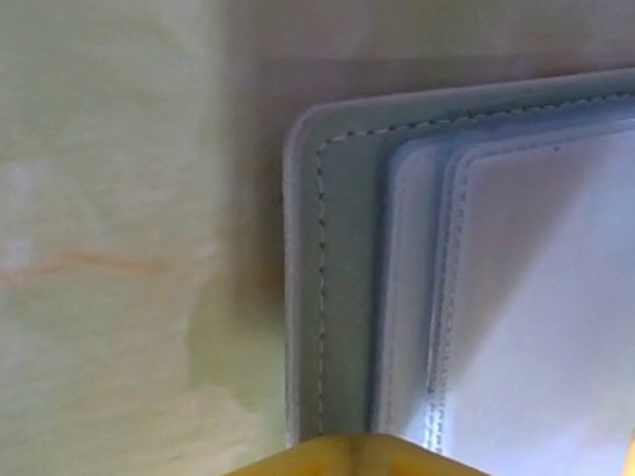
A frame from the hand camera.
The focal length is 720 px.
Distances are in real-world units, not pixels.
point column 272, row 267 distance from point column 283, row 247	0.3 centimeters
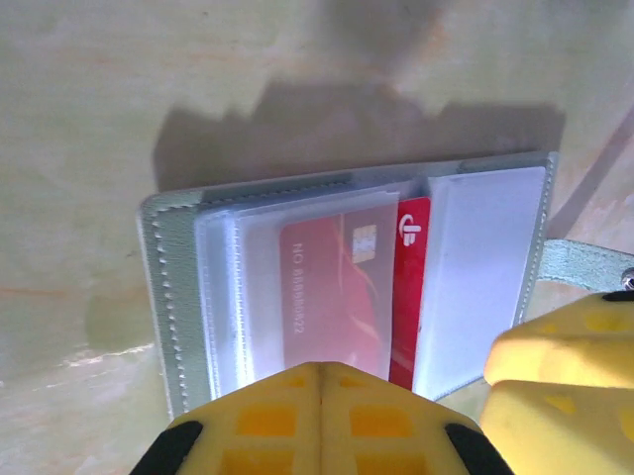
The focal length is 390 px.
point column 136, row 223 distance from point column 84, row 214	1.1 centimeters
